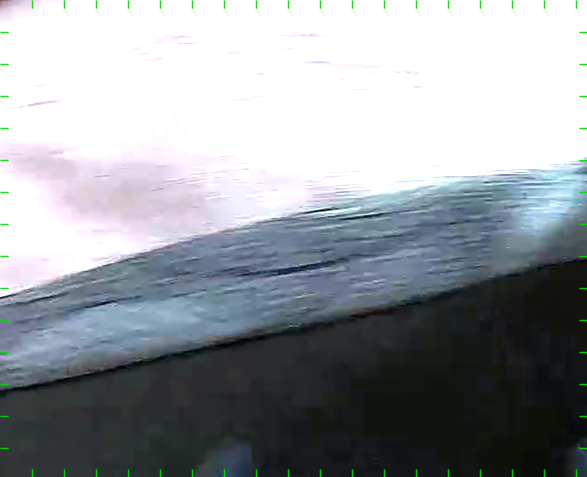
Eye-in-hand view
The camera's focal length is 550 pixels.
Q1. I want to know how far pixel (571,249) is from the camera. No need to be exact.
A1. Maybe 18 centimetres.

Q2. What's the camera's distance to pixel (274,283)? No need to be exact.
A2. It's 18 centimetres away.

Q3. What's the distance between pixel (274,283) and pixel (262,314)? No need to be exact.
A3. Close to 1 centimetre.

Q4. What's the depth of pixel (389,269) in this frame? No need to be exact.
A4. 18 centimetres.

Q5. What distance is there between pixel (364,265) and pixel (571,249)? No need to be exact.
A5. Roughly 8 centimetres in a straight line.

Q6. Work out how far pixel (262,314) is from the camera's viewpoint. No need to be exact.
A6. Roughly 18 centimetres from the viewpoint.

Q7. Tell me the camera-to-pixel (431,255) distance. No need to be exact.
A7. Its depth is about 18 centimetres.

